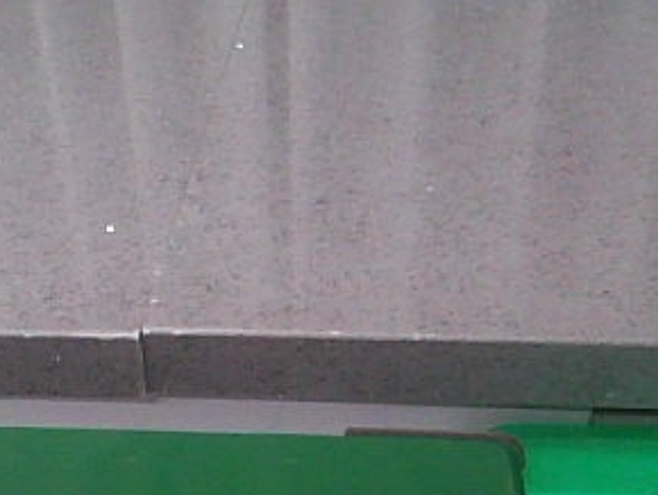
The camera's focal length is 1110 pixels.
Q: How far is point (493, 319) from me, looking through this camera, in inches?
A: 21.9 inches
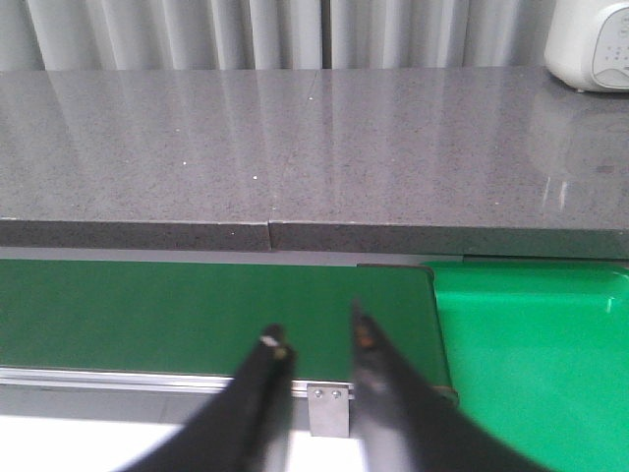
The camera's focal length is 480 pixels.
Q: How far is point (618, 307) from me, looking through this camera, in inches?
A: 21.3 inches
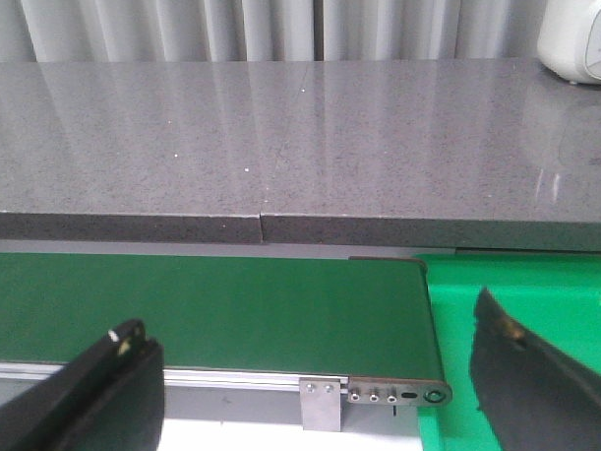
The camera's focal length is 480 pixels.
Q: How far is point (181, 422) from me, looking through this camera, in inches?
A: 17.5 inches
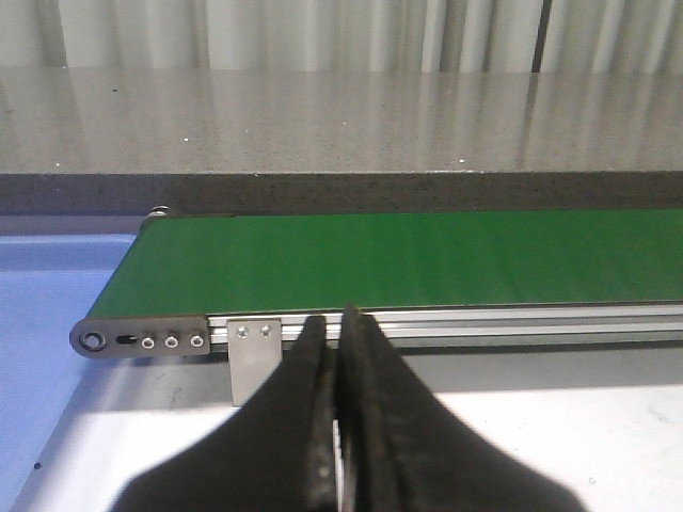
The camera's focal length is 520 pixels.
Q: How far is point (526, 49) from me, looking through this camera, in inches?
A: 44.2 inches
